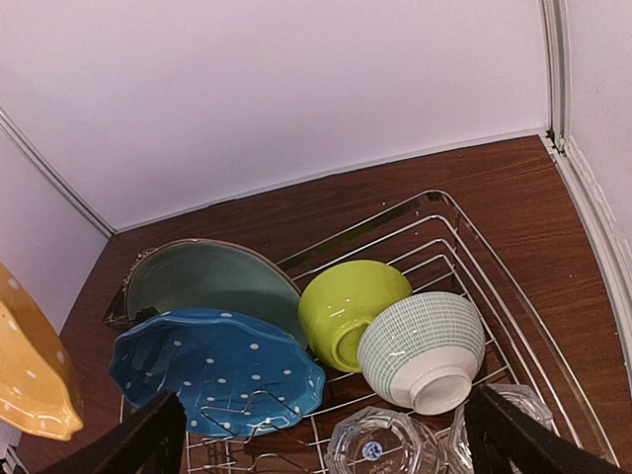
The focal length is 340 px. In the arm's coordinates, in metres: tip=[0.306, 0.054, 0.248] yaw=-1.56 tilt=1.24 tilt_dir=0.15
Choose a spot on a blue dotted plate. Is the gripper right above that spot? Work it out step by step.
Blue dotted plate: pixel (231, 365)
Where the gripper would land: (406, 454)
Gap right in the picture ≈ -0.138 m
Gap up in the picture ≈ 0.084 m
Picture right, in the arm's axes = (cos(yaw), sin(yaw)) = (cos(-1.56), sin(-1.56)) = (0.011, -1.000)
Picture up, in the arm's axes = (-sin(yaw), cos(yaw)) = (1.000, 0.011)
Move = gap right × picture right + gap up × picture up = -0.138 × (0.011, -1.000) + 0.084 × (1.000, 0.011) = (0.082, 0.139) m
New position = tip + move = (0.306, 0.054) + (0.082, 0.139) = (0.388, 0.193) m
Distance to move = √(0.082² + 0.139²) = 0.161 m
Lined up (within 0.02 m)? 0.161 ≥ 0.02, so no
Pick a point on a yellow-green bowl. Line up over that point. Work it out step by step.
Yellow-green bowl: pixel (341, 301)
Where the gripper would land: (406, 454)
Gap right in the picture ≈ -0.036 m
Gap up in the picture ≈ 0.126 m
Picture right, in the arm's axes = (cos(yaw), sin(yaw)) = (cos(-1.56), sin(-1.56)) = (0.011, -1.000)
Picture up, in the arm's axes = (-sin(yaw), cos(yaw)) = (1.000, 0.011)
Move = gap right × picture right + gap up × picture up = -0.036 × (0.011, -1.000) + 0.126 × (1.000, 0.011) = (0.126, 0.037) m
New position = tip + move = (0.306, 0.054) + (0.126, 0.037) = (0.432, 0.091) m
Distance to move = √(0.126² + 0.037²) = 0.131 m
Already lined up (within 0.02 m)? 0.131 ≥ 0.02, so no
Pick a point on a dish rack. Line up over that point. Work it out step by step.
Dish rack: pixel (425, 236)
Where the gripper would land: (406, 454)
Gap right in the picture ≈ 0.045 m
Gap up in the picture ≈ 0.269 m
Picture right, in the arm's axes = (cos(yaw), sin(yaw)) = (cos(-1.56), sin(-1.56)) = (0.011, -1.000)
Picture up, in the arm's axes = (-sin(yaw), cos(yaw)) = (1.000, 0.011)
Move = gap right × picture right + gap up × picture up = 0.045 × (0.011, -1.000) + 0.269 × (1.000, 0.011) = (0.269, -0.042) m
New position = tip + move = (0.306, 0.054) + (0.269, -0.042) = (0.575, 0.012) m
Distance to move = √(0.269² + (-0.042)²) = 0.272 m
Already lined up (within 0.02 m)? 0.272 ≥ 0.02, so no
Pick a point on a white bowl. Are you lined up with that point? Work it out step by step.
White bowl: pixel (422, 350)
Where the gripper would land: (406, 454)
Gap right in the picture ≈ 0.020 m
Gap up in the picture ≈ 0.072 m
Picture right, in the arm's axes = (cos(yaw), sin(yaw)) = (cos(-1.56), sin(-1.56)) = (0.011, -1.000)
Picture up, in the arm's axes = (-sin(yaw), cos(yaw)) = (1.000, 0.011)
Move = gap right × picture right + gap up × picture up = 0.020 × (0.011, -1.000) + 0.072 × (1.000, 0.011) = (0.072, -0.019) m
New position = tip + move = (0.306, 0.054) + (0.072, -0.019) = (0.378, 0.035) m
Distance to move = √(0.072² + (-0.019)²) = 0.074 m
Lined up (within 0.02 m)? 0.074 ≥ 0.02, so no
